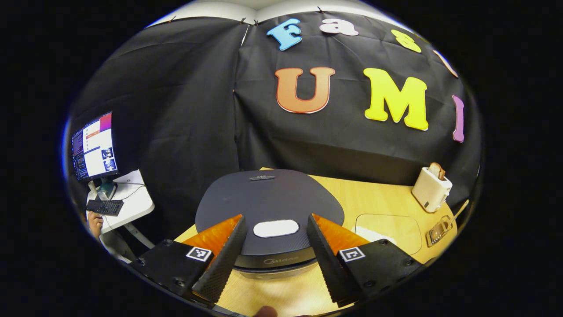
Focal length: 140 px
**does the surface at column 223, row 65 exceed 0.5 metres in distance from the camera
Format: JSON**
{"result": true}

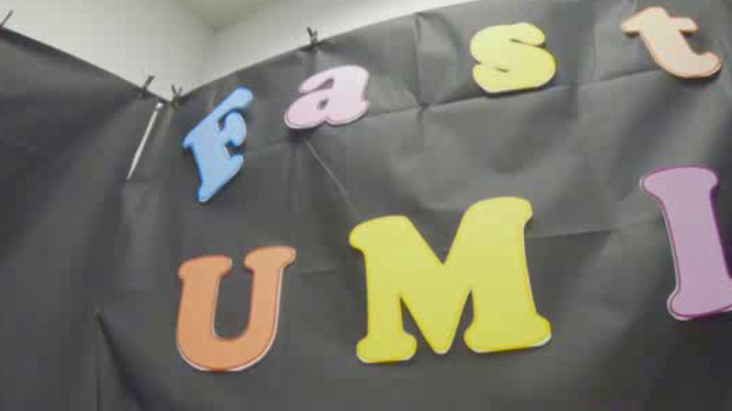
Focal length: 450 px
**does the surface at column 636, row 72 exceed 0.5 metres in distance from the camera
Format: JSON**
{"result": true}

